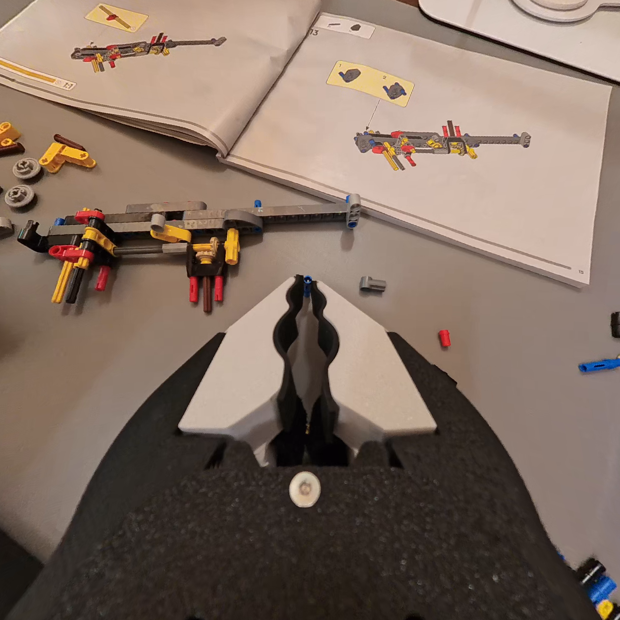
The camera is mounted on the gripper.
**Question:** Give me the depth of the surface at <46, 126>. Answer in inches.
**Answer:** 8.2 inches

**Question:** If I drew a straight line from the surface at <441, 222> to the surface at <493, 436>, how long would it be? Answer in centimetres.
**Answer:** 15.9 centimetres

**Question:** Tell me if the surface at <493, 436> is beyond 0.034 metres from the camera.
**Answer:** yes

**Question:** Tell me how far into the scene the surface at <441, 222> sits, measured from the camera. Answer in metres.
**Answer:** 0.183 metres

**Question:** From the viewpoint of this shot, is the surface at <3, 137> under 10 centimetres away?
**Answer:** no

